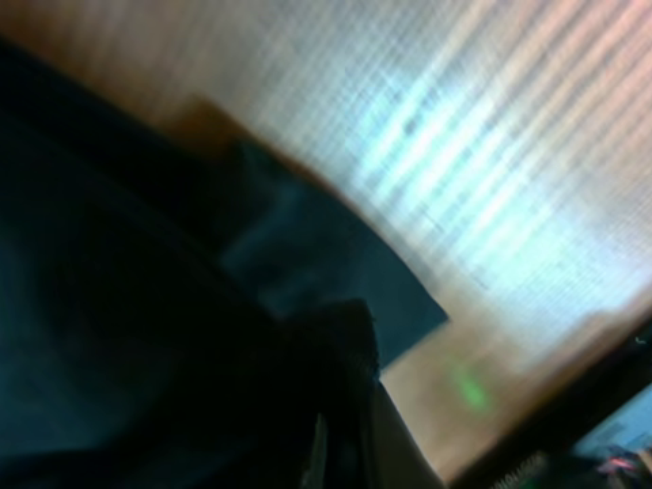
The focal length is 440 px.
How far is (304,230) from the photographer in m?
0.135

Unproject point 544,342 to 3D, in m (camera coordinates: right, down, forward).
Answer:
(0.109, 0.049, 0.216)

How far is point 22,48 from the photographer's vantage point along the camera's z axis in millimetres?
94

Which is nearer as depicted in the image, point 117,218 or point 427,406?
point 117,218

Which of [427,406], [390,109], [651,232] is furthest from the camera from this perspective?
[427,406]

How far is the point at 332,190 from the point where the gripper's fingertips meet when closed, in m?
0.064

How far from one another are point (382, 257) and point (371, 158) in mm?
37

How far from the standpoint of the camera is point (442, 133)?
0.434 ft

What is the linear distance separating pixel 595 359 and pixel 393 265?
0.161 m

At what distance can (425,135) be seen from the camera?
13.1 centimetres

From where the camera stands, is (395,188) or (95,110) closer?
(95,110)

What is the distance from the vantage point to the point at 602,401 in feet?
0.755

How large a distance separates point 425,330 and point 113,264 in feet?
0.388

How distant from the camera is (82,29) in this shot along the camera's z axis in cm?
9.5

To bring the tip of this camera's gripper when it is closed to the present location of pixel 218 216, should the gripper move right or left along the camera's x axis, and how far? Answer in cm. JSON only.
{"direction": "left", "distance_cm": 3.3}

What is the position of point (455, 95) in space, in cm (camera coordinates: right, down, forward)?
(3.8, -4.3, 12.6)

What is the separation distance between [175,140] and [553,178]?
5.00 inches

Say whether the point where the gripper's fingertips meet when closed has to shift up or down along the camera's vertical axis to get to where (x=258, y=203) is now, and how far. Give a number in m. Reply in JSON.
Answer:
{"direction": "up", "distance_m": 0.046}

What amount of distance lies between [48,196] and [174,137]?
34mm

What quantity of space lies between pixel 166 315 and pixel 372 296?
70 millimetres

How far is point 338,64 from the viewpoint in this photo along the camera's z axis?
113mm

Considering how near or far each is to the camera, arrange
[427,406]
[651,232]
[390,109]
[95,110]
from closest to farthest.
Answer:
[95,110] < [390,109] < [651,232] < [427,406]

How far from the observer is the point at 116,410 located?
0.510 feet

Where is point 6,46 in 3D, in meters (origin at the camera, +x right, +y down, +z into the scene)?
(-0.066, -0.041, 0.092)

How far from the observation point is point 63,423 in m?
0.153

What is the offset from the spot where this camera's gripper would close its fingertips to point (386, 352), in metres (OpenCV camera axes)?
(0.021, 0.009, 0.082)

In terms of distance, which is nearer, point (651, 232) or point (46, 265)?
point (46, 265)
